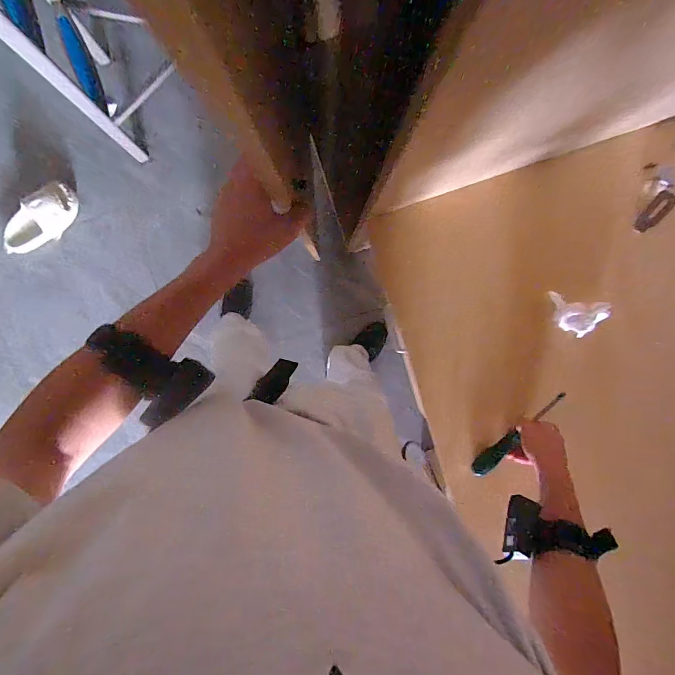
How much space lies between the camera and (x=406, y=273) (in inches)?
28.81

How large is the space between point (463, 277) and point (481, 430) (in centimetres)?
27.6

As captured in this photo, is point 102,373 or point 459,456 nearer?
point 102,373

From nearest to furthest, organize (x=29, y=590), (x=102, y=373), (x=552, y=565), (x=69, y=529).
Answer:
(x=29, y=590) → (x=69, y=529) → (x=102, y=373) → (x=552, y=565)

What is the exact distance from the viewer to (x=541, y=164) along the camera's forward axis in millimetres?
633

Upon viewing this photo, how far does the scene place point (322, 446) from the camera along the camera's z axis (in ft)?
1.157

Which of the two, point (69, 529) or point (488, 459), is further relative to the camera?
point (488, 459)

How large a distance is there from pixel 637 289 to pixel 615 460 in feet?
0.923

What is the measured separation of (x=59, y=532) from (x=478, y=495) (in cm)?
59.2

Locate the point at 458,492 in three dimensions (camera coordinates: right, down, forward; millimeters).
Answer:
(205, 262, 646)

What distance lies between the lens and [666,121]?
58.5 centimetres

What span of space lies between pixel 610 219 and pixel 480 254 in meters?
0.202

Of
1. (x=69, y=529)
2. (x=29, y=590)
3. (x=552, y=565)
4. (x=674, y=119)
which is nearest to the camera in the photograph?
(x=29, y=590)

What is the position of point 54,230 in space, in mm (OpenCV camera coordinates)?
(-935, -355, 1260)

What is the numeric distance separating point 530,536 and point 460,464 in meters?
0.204

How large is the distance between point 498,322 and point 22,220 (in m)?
1.436

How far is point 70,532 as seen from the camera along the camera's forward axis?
0.171m

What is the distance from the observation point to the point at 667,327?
2.012 ft

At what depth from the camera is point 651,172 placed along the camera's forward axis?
0.598m

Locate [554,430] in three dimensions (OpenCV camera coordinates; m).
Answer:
(0.330, 0.142, 0.580)

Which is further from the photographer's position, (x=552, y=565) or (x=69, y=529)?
(x=552, y=565)

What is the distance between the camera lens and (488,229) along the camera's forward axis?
685mm

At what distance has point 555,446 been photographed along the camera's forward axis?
565mm
